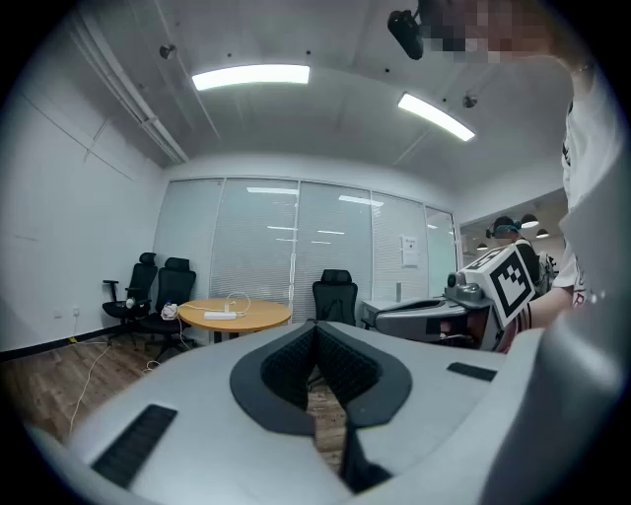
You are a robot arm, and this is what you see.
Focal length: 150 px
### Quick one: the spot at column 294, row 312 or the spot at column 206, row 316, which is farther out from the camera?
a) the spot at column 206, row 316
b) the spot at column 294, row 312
b)

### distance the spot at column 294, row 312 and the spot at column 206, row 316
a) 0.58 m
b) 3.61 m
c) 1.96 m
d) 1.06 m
d)

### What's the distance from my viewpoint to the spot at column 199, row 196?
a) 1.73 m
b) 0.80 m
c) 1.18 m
a)

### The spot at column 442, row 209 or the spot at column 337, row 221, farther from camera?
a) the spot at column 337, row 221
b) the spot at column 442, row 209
b)

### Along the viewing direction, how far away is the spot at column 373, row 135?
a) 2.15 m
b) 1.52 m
a)

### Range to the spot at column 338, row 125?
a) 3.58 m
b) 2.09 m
b)

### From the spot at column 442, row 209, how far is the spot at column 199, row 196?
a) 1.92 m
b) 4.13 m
b)

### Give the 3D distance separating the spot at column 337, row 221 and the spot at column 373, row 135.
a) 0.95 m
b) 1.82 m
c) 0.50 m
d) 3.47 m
b)

